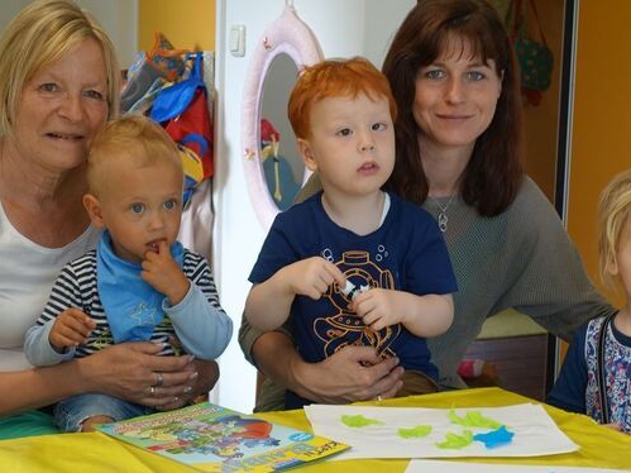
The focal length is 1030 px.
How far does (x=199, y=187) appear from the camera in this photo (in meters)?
4.52

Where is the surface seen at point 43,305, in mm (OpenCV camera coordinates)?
(-483, 122, 1820)

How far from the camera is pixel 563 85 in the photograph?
12.4ft

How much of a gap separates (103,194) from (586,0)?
265 centimetres

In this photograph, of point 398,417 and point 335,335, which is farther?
point 335,335

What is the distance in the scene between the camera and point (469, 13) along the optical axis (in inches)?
79.1

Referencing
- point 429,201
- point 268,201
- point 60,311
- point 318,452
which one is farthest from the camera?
point 268,201

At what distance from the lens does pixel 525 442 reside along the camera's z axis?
1329 mm

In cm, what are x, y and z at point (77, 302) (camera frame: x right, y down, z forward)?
(-40, 11, 171)

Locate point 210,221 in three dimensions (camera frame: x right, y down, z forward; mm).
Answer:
(-466, -65, 4561)

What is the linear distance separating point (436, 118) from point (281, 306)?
0.57 meters

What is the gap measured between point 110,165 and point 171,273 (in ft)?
0.67

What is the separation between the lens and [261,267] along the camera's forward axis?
1767mm

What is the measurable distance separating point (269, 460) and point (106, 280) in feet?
1.97

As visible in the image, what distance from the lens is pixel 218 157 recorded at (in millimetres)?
4495

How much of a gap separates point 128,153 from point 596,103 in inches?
102

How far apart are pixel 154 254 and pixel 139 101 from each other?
9.68 ft

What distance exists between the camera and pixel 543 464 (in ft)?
4.10

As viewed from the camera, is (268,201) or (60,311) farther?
(268,201)

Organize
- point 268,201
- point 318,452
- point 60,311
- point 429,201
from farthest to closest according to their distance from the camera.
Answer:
point 268,201, point 429,201, point 60,311, point 318,452

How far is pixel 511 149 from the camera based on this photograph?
2095 millimetres

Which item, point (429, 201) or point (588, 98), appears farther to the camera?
point (588, 98)

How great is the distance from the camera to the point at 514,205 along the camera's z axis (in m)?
2.10
